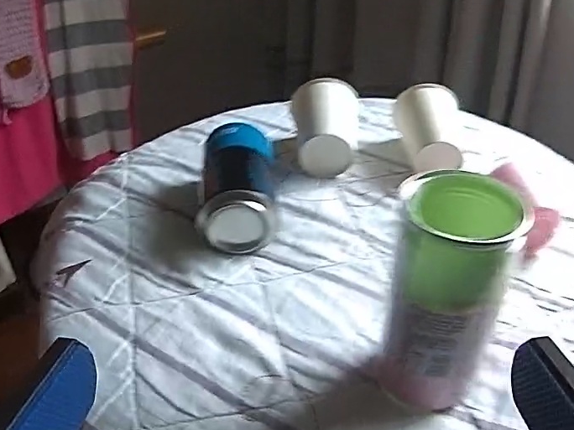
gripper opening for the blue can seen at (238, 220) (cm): 5.5
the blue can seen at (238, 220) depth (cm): 37.9
